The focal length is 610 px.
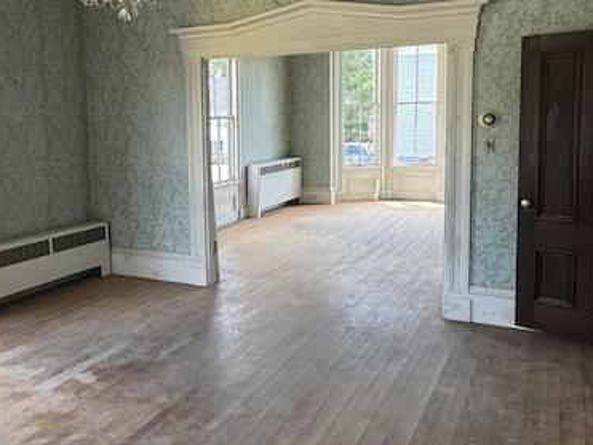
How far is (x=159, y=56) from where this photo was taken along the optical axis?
17.3 ft

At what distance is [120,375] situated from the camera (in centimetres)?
364

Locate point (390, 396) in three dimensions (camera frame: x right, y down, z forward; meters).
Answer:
(0.51, 0.95, 3.47)

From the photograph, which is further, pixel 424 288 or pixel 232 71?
pixel 232 71

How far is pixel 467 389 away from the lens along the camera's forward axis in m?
3.56

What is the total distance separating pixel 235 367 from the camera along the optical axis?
3805 millimetres

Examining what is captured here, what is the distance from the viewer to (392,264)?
6378mm

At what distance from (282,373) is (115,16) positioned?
3.56m

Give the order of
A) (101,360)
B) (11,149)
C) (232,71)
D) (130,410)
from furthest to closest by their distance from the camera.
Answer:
1. (232,71)
2. (11,149)
3. (101,360)
4. (130,410)

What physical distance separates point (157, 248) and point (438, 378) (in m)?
2.96

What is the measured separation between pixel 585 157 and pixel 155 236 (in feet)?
11.8

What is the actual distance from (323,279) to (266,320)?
1296 millimetres

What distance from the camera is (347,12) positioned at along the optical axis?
4505mm

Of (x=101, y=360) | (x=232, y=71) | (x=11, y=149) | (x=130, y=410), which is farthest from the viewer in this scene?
(x=232, y=71)

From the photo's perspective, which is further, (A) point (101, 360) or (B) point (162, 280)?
(B) point (162, 280)

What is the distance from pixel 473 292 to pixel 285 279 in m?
1.88

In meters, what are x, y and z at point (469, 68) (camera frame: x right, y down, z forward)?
(1.19, -1.08, 4.30)

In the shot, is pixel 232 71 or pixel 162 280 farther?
pixel 232 71

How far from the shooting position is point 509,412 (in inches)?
131

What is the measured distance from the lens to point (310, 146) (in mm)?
10955

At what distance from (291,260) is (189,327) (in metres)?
2.30

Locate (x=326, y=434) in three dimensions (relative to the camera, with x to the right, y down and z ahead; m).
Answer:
(0.14, 1.02, 3.06)

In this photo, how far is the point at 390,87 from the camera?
1105cm
